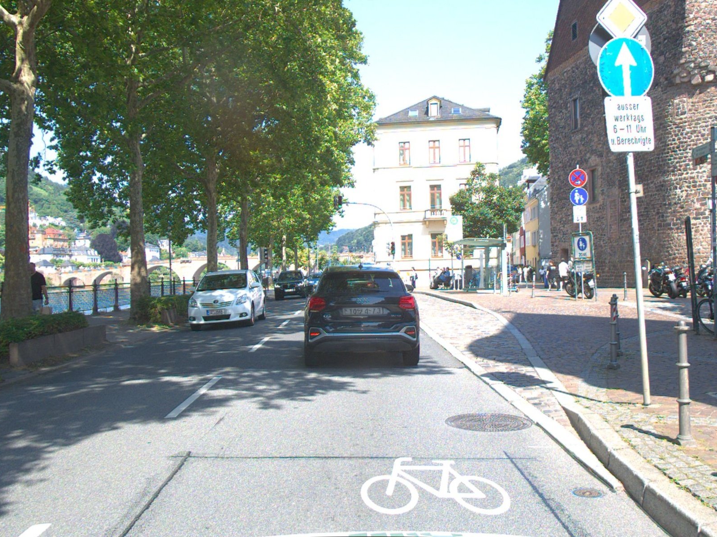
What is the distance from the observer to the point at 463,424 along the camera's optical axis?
272 inches

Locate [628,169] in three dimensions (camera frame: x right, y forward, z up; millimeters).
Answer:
(15065, 40184, 5291)

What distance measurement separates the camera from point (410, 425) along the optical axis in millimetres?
6903

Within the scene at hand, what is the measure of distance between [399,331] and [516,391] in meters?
2.21

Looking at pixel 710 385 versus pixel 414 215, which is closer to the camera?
pixel 710 385

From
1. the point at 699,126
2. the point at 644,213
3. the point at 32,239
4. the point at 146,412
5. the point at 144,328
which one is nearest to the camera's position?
the point at 146,412

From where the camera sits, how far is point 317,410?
24.9ft

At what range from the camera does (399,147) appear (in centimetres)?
6523

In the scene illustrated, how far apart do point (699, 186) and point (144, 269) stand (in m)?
26.5

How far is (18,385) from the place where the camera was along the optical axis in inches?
443

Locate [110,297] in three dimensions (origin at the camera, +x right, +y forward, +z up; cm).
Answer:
(-1016, 2980, -115)

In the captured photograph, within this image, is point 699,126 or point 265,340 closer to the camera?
point 265,340

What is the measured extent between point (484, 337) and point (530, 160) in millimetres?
60740

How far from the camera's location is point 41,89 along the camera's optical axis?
18271 millimetres

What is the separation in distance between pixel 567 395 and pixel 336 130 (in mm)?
26477

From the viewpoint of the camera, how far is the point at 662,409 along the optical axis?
6.51m

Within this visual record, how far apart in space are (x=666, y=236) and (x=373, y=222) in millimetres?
32275

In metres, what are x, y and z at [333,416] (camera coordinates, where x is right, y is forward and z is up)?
(-0.26, 7.45, -1.45)

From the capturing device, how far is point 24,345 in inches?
506

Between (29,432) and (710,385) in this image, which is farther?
(710,385)

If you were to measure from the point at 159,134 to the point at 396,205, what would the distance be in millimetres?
35220

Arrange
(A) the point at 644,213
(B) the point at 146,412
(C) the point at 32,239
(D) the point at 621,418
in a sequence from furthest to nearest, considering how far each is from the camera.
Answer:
(A) the point at 644,213 → (C) the point at 32,239 → (B) the point at 146,412 → (D) the point at 621,418

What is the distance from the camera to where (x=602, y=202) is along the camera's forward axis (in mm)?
43417
